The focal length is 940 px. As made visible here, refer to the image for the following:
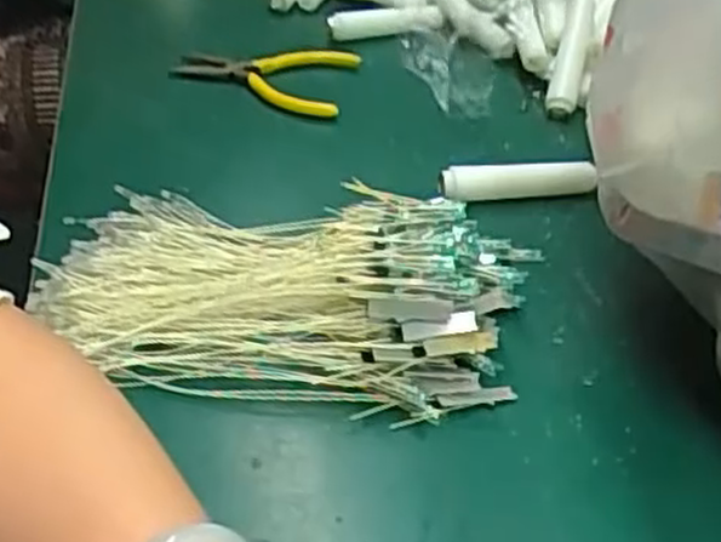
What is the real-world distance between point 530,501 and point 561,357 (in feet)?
0.275

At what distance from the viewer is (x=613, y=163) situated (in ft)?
1.225

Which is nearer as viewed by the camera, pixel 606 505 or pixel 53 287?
pixel 606 505

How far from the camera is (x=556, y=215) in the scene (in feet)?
1.678

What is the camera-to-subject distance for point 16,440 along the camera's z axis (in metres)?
0.288

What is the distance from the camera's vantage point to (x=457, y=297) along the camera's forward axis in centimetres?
39.2

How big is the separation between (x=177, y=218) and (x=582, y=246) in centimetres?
20.8

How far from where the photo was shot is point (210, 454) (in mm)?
373

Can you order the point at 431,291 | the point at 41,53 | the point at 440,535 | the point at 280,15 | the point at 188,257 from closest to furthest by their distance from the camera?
1. the point at 440,535
2. the point at 431,291
3. the point at 188,257
4. the point at 280,15
5. the point at 41,53

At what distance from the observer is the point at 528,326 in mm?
443

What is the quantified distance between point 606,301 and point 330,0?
0.320 meters

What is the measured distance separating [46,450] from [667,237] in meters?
0.240

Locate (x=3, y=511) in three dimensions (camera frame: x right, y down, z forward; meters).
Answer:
(-0.111, 0.074, 0.291)

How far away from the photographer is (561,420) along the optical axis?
0.397 meters

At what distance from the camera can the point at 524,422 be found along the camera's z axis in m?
0.396

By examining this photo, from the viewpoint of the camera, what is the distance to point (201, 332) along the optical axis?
1.330ft

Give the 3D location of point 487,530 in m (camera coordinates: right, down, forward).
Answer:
(0.048, 0.098, 0.356)

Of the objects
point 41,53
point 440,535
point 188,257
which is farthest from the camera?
point 41,53

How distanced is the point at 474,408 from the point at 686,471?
8.8 centimetres

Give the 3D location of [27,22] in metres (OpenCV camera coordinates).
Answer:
(-0.308, -0.230, 0.864)

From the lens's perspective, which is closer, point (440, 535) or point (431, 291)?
point (440, 535)

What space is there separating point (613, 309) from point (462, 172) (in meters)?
0.117

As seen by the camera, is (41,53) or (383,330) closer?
(383,330)
